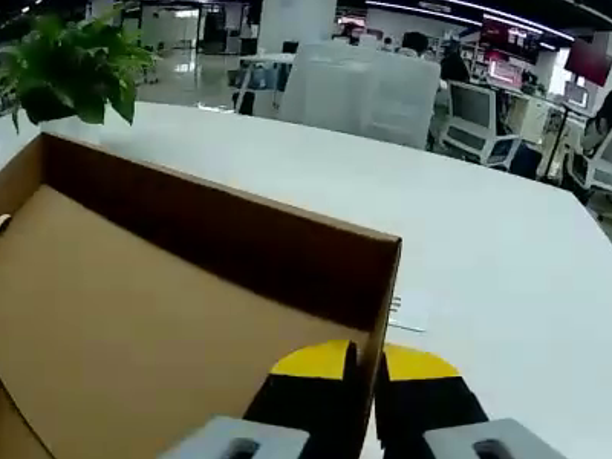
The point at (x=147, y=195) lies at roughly 17cm from the camera.
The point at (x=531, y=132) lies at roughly 398cm from the camera.
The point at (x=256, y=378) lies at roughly 13cm from the camera.
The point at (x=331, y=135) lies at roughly 85cm from the camera.
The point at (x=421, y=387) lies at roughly 8cm from the camera.
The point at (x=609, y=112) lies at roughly 149cm from the camera.
